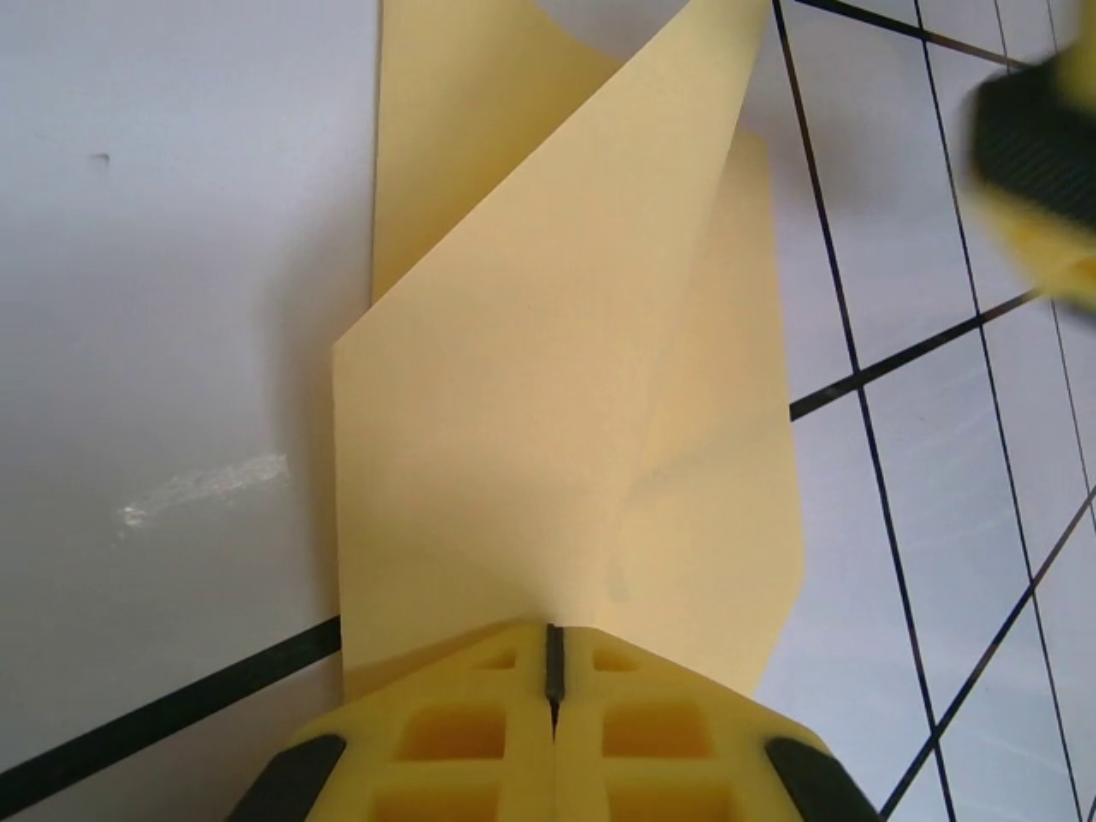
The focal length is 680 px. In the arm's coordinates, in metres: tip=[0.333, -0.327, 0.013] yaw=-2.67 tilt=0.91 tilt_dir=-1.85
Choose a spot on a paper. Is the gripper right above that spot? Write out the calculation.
Paper: pixel (565, 428)
Spot straight below the gripper: (524, 654)
Error right in the picture: about 0.000 m
Error up in the picture: about 0.033 m
Picture right, in the arm's axes = (cos(yaw), sin(yaw)) = (cos(-2.67), sin(-2.67)) = (-0.891, -0.454)
Picture up, in the arm's axes = (-sin(yaw), cos(yaw)) = (0.454, -0.891)
Move = error right * picture right + error up * picture up = 0.000 * (-0.891, -0.454) + 0.033 * (0.454, -0.891) = (0.015, -0.029) m
Goal = tip + move = (0.333, -0.327) + (0.015, -0.029) = (0.348, -0.356) m
Length of the move = sqrt(0.015^2 + (-0.029)^2) = 0.033 m
Lined up (within 0.02 m)? 0.033 >= 0.02, so no
